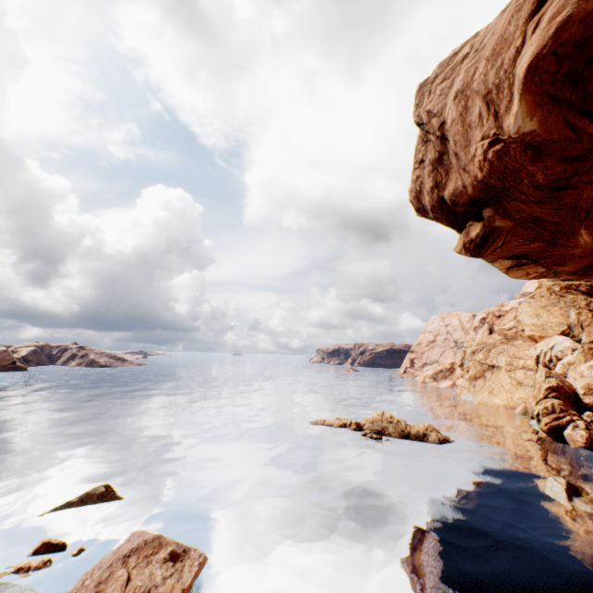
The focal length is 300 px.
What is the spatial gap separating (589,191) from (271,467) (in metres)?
28.7

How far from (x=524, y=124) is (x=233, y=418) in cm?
4400

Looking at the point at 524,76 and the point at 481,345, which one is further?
the point at 481,345

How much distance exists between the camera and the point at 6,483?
856 inches

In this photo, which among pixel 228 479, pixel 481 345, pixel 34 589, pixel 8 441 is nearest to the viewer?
pixel 34 589

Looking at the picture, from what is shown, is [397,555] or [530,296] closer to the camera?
[397,555]

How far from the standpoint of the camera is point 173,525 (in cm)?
1712

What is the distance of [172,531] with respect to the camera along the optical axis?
654 inches

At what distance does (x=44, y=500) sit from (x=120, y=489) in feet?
14.5

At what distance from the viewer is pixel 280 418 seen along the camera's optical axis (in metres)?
44.2

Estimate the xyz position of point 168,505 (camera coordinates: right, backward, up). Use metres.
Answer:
(-8.32, -19.23, -13.55)

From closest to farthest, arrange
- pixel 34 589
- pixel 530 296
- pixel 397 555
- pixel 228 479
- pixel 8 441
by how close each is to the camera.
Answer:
1. pixel 34 589
2. pixel 397 555
3. pixel 228 479
4. pixel 8 441
5. pixel 530 296

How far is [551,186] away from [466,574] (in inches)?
773

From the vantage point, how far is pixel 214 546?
15.5 metres

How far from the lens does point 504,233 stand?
19531 mm

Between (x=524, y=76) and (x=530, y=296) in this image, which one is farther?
(x=530, y=296)

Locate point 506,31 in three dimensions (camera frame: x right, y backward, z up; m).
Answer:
(10.40, -14.70, 13.16)

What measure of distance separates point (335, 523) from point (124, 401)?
162 ft

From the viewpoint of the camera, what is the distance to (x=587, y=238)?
1744 centimetres

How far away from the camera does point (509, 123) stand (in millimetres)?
14680

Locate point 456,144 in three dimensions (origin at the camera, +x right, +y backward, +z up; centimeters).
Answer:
(1035, -1920, 987)

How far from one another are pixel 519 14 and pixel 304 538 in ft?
93.9

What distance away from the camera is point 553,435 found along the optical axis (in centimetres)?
3578
